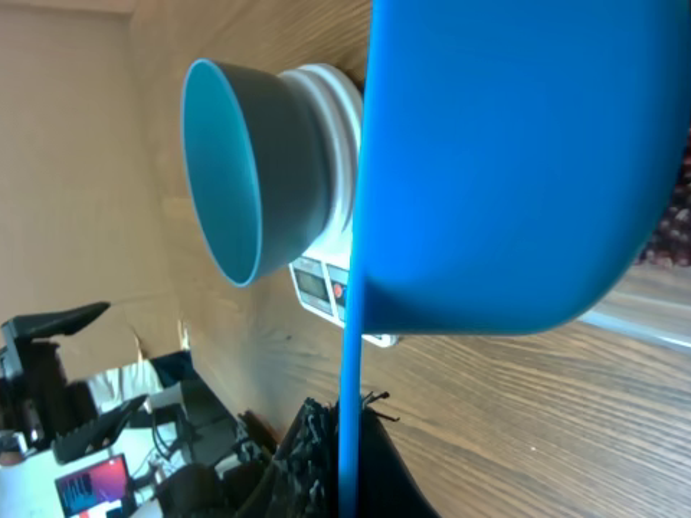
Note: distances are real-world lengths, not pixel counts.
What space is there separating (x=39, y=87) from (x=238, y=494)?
2.845 feet

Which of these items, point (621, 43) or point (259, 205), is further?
point (259, 205)

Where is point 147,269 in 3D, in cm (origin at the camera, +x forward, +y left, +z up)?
(110.2, 46.6, -2.5)

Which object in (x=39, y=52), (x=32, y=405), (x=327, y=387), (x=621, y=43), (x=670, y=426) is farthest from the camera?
(x=39, y=52)

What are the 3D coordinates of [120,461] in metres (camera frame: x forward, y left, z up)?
(3.055, 1.477, -1.326)

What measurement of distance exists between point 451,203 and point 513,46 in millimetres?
31

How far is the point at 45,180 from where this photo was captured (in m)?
0.961

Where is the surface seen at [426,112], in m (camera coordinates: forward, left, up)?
(0.086, -0.015, 0.027)

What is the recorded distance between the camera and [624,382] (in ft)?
0.726

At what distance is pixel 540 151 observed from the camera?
87mm

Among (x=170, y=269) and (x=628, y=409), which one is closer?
(x=628, y=409)

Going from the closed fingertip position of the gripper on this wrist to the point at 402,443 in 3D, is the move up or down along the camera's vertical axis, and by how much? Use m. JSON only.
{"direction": "down", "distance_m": 0.125}

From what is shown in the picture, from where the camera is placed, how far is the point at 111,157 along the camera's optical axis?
102.5cm

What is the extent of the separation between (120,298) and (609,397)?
1063mm

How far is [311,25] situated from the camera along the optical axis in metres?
0.386

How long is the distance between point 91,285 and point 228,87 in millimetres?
916

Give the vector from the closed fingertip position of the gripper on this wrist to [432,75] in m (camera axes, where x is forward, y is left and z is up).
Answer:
(-0.009, -0.016, 0.068)

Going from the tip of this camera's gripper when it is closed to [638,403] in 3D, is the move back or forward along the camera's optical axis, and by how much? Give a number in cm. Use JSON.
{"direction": "forward", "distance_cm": 12.3}

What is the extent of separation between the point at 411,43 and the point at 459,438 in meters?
0.310

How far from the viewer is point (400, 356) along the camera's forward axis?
0.377 metres

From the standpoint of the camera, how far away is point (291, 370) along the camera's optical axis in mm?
592

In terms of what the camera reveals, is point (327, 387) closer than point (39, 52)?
Yes

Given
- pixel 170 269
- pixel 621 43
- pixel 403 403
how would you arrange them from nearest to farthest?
pixel 621 43 → pixel 403 403 → pixel 170 269

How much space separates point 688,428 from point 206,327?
853mm

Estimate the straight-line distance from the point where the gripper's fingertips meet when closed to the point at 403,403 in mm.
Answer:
308

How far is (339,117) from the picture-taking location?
320 millimetres

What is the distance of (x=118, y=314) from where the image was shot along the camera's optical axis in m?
1.074
